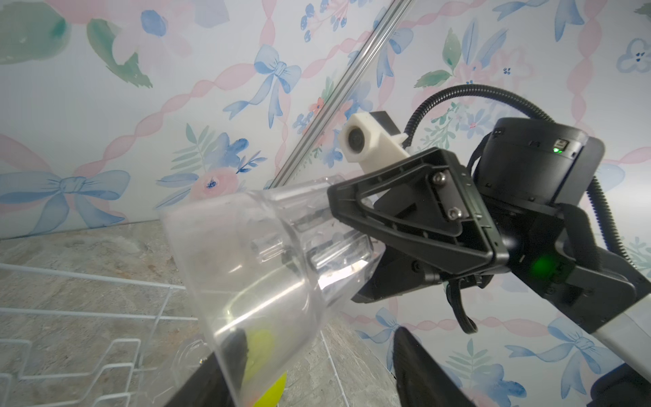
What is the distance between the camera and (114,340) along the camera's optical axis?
1.006 feet

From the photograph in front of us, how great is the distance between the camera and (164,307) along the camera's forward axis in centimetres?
37.9

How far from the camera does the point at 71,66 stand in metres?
0.27

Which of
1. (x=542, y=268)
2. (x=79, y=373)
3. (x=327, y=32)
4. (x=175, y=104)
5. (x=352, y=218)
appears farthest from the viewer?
(x=327, y=32)

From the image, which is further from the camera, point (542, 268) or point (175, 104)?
point (175, 104)

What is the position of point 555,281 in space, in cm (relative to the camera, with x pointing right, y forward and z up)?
(18.1, 17.5, -5.2)

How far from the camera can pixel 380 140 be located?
0.638ft

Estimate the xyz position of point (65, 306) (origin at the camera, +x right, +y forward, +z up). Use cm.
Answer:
(-33.7, 30.1, -12.0)

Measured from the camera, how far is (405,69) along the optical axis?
63.5 cm

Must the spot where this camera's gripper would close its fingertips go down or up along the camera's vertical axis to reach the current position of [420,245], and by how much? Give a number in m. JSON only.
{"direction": "up", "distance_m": 0.034}

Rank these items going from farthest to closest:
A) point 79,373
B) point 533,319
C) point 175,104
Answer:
1. point 533,319
2. point 175,104
3. point 79,373

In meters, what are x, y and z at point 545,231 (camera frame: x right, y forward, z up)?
(0.177, 0.179, -0.016)

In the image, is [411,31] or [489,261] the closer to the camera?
[489,261]

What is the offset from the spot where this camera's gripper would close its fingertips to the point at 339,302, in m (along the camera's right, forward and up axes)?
(0.010, 0.020, 0.007)

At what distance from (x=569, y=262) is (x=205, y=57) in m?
0.49

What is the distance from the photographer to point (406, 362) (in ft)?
0.26

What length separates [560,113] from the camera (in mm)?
512

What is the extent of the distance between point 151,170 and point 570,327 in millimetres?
961

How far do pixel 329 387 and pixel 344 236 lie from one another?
0.49m

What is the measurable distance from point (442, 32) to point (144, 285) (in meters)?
0.85

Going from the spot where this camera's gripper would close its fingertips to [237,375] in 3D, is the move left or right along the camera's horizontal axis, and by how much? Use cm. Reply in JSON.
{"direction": "left", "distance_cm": 2.6}

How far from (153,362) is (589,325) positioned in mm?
481

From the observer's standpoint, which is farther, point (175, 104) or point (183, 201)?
point (183, 201)

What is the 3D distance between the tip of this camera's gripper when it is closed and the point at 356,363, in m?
0.58

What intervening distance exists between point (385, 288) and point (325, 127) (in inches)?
24.95

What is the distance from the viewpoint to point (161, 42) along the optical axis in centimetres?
31.4

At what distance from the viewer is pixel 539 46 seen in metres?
0.52
